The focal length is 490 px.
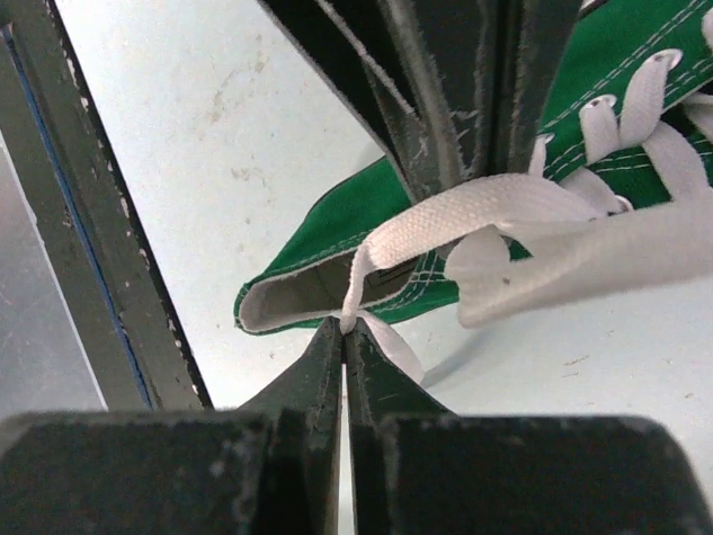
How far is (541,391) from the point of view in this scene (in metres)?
0.206

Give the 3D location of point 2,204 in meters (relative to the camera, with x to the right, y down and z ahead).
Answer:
(-0.314, -0.056, 0.419)

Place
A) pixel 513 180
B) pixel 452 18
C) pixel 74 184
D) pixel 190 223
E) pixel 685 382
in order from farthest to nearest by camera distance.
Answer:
pixel 74 184, pixel 190 223, pixel 685 382, pixel 513 180, pixel 452 18

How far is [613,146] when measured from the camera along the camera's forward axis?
12.1cm

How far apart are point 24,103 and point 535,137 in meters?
0.415

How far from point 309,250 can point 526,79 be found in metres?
0.115

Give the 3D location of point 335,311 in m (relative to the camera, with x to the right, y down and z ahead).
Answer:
(-0.008, 0.016, 0.173)

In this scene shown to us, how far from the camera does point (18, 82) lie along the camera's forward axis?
0.364 metres

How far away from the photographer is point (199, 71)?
0.270 metres

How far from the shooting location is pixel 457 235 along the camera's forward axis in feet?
0.303

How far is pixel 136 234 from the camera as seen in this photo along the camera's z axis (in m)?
0.330

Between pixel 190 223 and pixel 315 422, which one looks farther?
pixel 190 223

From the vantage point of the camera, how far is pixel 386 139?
0.334ft

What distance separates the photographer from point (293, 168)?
250mm

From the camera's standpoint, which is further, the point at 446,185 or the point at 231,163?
the point at 231,163

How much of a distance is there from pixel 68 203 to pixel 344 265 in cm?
28.9

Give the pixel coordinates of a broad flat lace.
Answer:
(653, 240)

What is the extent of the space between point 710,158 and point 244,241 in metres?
0.221
